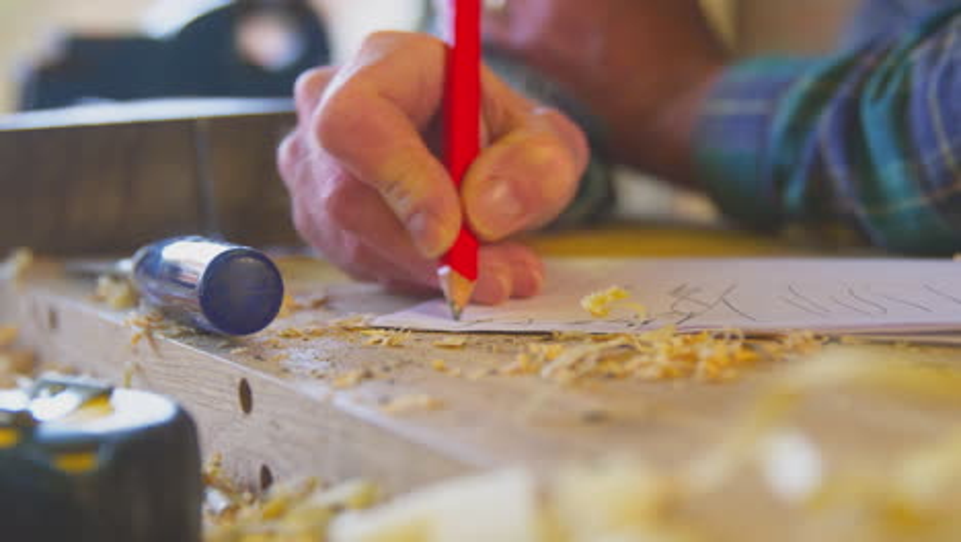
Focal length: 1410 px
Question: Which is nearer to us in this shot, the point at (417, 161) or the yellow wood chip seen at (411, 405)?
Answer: the yellow wood chip seen at (411, 405)

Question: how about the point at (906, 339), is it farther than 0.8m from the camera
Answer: nope

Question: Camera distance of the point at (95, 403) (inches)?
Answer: approx. 15.2in

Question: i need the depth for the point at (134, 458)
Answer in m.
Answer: approx. 0.365m

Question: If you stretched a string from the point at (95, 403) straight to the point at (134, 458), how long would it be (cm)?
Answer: approx. 2.9cm

